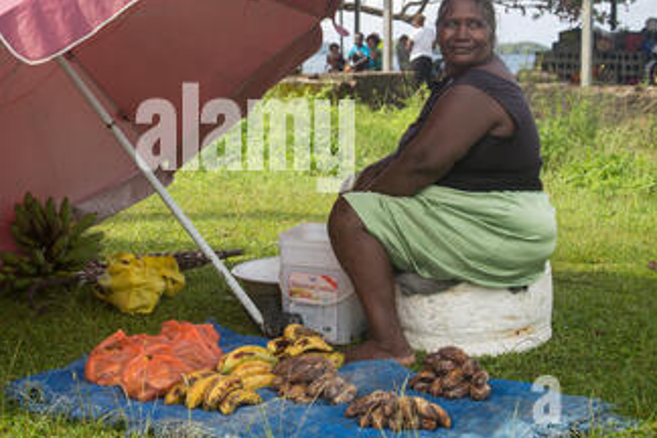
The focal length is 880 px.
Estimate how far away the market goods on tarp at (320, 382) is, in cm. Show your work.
Opposite edges: (273, 383), (357, 388)
Physical size: about 30.8 cm
Size in the image = sqrt((357 - 273)^2 + (388 - 383)^2) = 84 px
Depth = focal length * physical size / size in the image = 880 * 30.8 / 84 = 322.7 cm
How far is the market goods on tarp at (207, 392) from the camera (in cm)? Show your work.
Opposite edges: (171, 388), (259, 402)
Physical size: about 31.8 cm
Size in the image = sqrt((259 - 171)^2 + (402 - 388)^2) = 89 px
Depth = focal length * physical size / size in the image = 880 * 31.8 / 89 = 314.4 cm
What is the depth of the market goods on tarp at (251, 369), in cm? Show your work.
Opposite edges: (217, 367), (274, 367)
Physical size: about 22.2 cm
Size in the image = 274 - 217 = 57 px
Depth = focal length * physical size / size in the image = 880 * 22.2 / 57 = 342.7 cm
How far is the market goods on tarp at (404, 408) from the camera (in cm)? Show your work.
Opposite edges: (346, 406), (451, 421)
Physical size: about 34.6 cm
Size in the image = sqrt((451 - 346)^2 + (421 - 406)^2) = 106 px
Depth = focal length * physical size / size in the image = 880 * 34.6 / 106 = 287.2 cm
